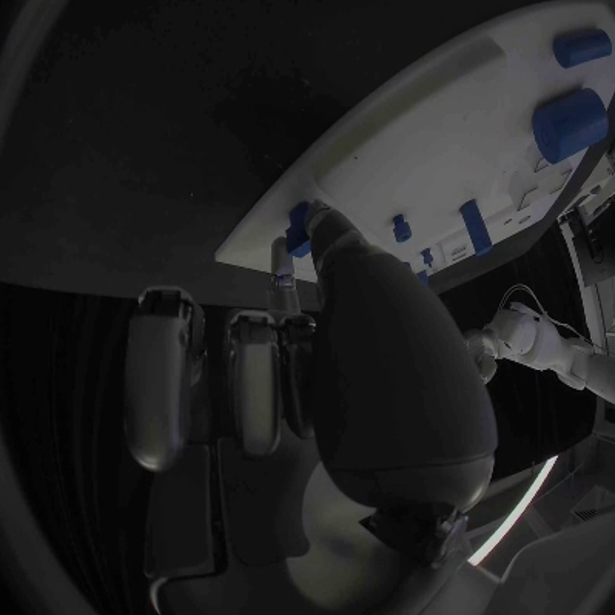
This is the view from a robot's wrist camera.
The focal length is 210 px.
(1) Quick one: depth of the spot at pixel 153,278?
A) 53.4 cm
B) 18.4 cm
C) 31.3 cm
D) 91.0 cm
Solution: B
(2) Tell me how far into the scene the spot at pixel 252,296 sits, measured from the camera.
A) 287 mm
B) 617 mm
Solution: A
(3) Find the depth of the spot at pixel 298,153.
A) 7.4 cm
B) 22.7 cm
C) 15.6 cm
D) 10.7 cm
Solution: D
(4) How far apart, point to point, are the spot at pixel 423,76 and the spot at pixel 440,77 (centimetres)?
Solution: 0.8 cm
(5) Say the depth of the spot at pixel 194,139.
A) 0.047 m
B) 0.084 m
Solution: B
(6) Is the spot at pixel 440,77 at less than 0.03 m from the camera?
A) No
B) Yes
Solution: A
